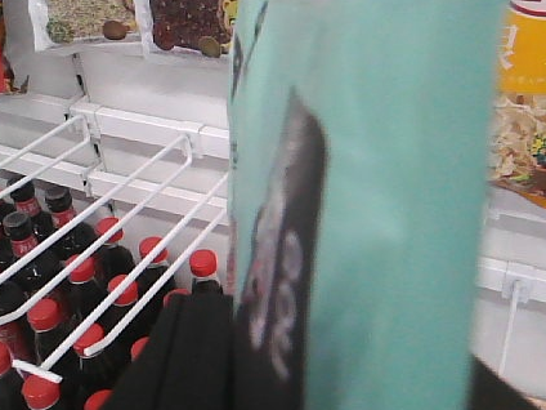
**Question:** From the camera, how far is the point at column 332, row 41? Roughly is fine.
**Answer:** 6 centimetres

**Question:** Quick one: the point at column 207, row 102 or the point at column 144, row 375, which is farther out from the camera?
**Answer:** the point at column 207, row 102

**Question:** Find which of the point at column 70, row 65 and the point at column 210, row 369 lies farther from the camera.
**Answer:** the point at column 70, row 65

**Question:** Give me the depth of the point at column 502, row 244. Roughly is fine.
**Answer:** 63 centimetres

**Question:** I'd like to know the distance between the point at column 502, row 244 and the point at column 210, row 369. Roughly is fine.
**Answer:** 59 centimetres

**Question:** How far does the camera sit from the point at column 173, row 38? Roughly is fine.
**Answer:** 59 centimetres

